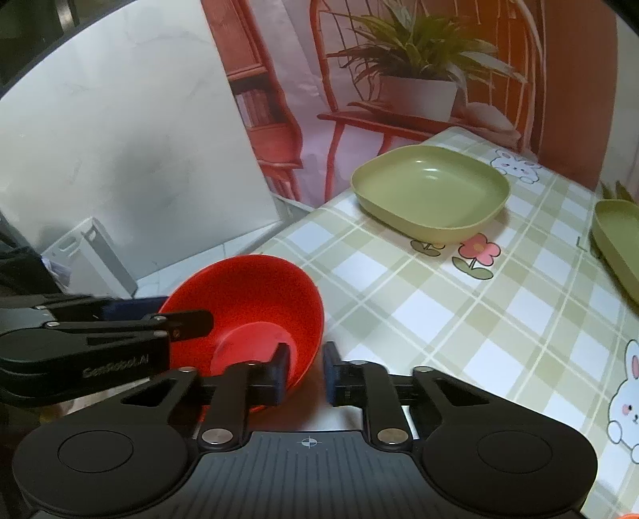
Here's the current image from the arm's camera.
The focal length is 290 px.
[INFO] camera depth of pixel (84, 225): 0.85 m
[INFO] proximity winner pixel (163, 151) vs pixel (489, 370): pixel (489, 370)
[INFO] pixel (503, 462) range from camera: 0.04 m
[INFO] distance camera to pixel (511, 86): 0.29 m
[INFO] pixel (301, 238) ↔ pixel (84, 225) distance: 0.98 m
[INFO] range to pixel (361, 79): 0.47 m
